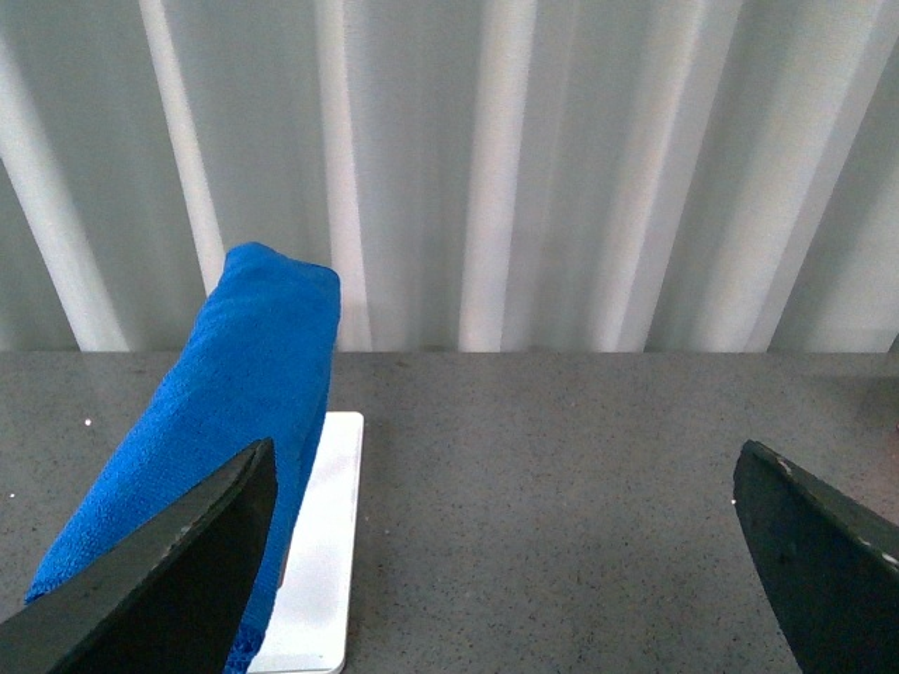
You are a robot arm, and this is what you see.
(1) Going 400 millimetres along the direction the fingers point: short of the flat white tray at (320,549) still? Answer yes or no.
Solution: no
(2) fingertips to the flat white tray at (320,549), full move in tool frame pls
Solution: 10.4 centimetres left / 27.0 centimetres down / 20.7 centimetres forward
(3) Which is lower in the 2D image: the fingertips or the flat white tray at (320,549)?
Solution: the flat white tray at (320,549)
